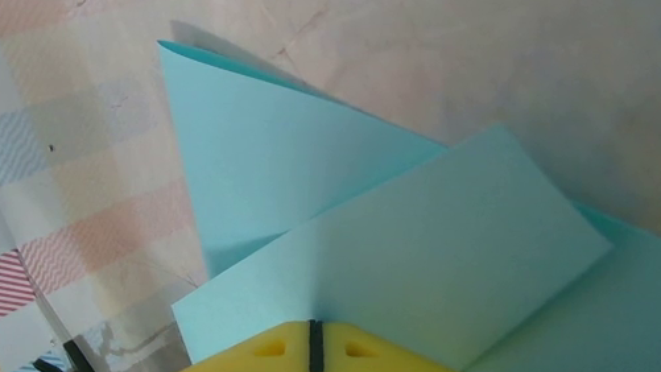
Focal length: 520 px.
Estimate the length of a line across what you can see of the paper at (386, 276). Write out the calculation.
Physical size ≈ 2.4 cm
Opposite edges: (349, 202), (426, 355)
Size in pixels = √((426 − 349)² + (355 − 202)²) = 171 px
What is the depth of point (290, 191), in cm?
8.5
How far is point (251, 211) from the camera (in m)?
0.098
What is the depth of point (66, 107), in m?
0.180
